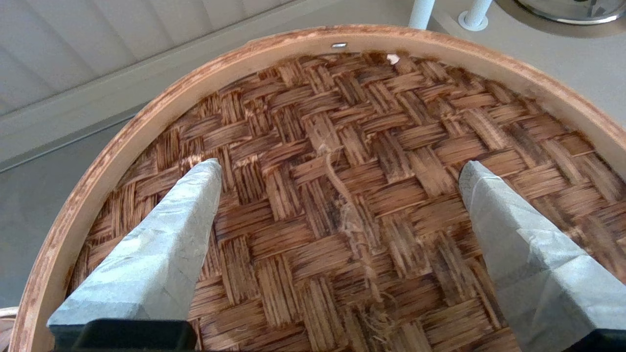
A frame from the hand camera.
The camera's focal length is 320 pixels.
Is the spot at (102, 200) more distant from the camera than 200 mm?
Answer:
No.
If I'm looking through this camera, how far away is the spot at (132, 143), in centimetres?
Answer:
16.6 cm or so.
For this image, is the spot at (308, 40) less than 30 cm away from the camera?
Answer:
Yes.
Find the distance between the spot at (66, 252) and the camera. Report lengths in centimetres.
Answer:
The depth is 14.1 cm.
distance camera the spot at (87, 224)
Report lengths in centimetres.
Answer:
Somewhere near 15.2 cm.
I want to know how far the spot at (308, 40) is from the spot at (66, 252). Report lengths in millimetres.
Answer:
roughly 164 mm
